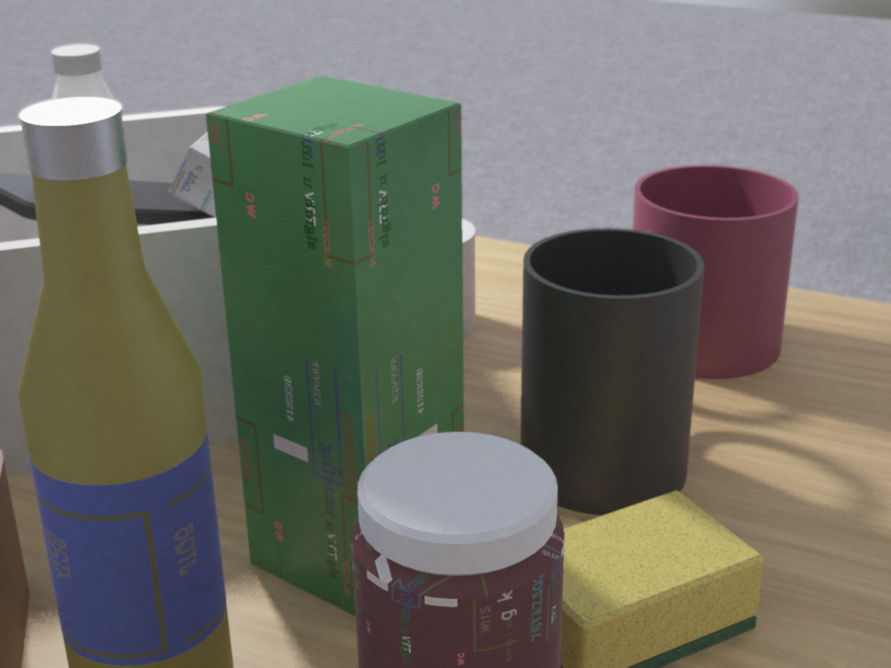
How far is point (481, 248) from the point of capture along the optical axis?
88.9 cm

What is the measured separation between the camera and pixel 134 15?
191.26 inches

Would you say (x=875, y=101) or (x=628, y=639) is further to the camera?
(x=875, y=101)

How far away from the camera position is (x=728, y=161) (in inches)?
126.85

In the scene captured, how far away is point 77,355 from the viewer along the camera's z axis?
15.77 inches

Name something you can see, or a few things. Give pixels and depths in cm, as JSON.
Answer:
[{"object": "mug", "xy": [728, 256], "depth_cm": 68.0}, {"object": "bottle", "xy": [115, 416], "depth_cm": 40.4}]

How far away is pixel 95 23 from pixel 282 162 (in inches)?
180.86

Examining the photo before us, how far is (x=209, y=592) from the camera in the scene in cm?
45.5

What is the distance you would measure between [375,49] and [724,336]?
12.371ft

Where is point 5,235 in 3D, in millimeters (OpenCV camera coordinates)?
(-267, -60, 771)

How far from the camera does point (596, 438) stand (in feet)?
1.893

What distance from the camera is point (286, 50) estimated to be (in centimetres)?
433.1

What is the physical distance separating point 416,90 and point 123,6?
68.60 inches

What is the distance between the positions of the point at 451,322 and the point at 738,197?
302 mm

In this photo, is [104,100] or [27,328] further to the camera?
[27,328]

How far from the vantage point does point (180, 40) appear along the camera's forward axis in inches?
176.30

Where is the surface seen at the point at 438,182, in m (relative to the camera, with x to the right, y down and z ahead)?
(-0.003, -0.057, 0.481)

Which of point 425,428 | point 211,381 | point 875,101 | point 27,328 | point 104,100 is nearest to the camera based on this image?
point 104,100
